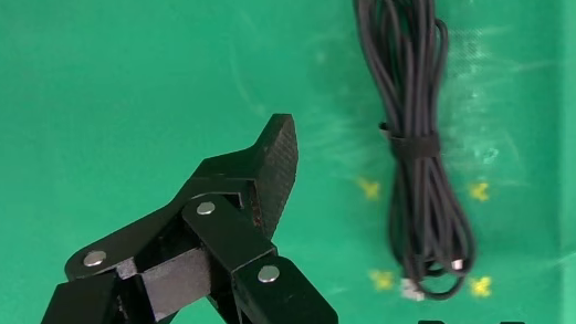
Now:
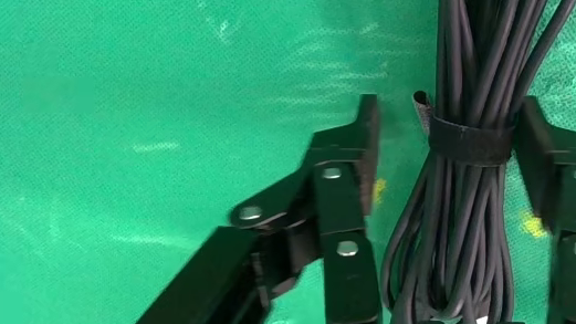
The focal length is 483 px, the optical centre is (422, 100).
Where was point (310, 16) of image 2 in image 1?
[308, 91]
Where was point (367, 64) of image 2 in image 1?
[348, 113]
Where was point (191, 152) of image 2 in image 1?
hidden
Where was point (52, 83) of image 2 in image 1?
[170, 163]
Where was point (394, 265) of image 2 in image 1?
[394, 235]
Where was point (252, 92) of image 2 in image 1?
hidden
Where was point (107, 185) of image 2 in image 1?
hidden
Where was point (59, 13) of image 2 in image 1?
[167, 121]
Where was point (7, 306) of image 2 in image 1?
hidden
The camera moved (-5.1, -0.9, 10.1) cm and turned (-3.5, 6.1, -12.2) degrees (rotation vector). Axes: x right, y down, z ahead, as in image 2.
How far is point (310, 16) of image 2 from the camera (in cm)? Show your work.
In image 1: (308, 91)
Lens distortion: small
With the camera's turn undone = (308, 91) rotated by (3.5, -6.1, 12.2) degrees = (260, 30)
Parallax in x = 260 - 310 = -50 px
Pixels from centre = 260 - 422 = -162 px
Depth = (focal length * move right - pixels from centre * move ahead) / parallax = (483 * (-5.1) - (-162) * 10.1) / (-50) = (-2463.3 - (-1636.2)) / (-50) = -827.1 / (-50) = 16.5 cm
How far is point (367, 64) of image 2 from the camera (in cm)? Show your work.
In image 1: (348, 113)
Lens distortion: small
With the camera's turn undone = (348, 113) rotated by (3.5, -6.1, 12.2) degrees = (297, 62)
Parallax in x = 297 - 367 = -70 px
Pixels from centre = 297 - 422 = -125 px
Depth = (focal length * move right - pixels from centre * move ahead) / parallax = (483 * (-5.1) - (-125) * 10.1) / (-70) = (-2463.3 - (-1262.5)) / (-70) = -1200.8 / (-70) = 17.2 cm
